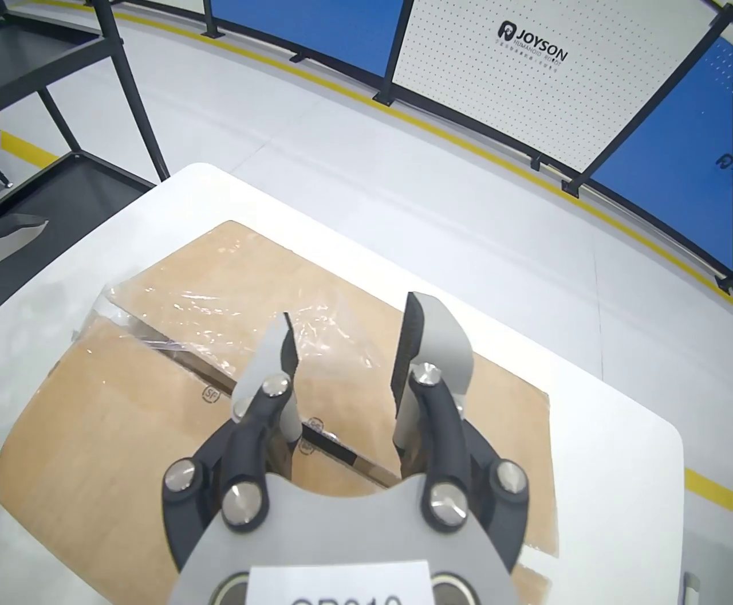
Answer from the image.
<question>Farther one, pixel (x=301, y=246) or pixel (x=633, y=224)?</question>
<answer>pixel (x=633, y=224)</answer>
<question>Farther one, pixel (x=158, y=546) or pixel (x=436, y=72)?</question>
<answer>pixel (x=436, y=72)</answer>
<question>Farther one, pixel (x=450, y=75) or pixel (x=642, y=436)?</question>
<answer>pixel (x=450, y=75)</answer>
